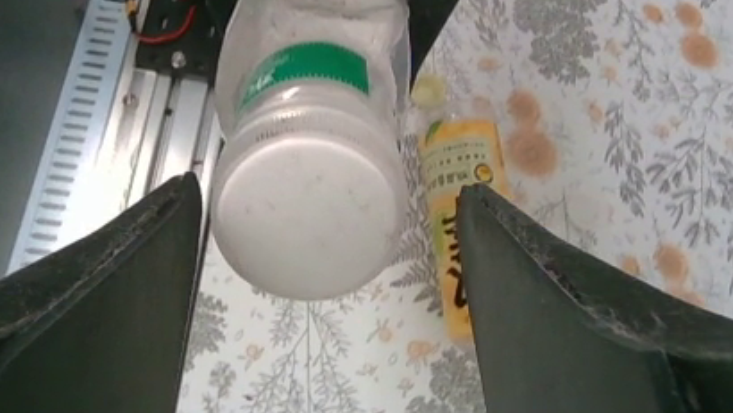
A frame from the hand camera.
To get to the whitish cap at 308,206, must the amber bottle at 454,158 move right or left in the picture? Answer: left
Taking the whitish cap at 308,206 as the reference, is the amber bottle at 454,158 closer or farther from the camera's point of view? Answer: farther
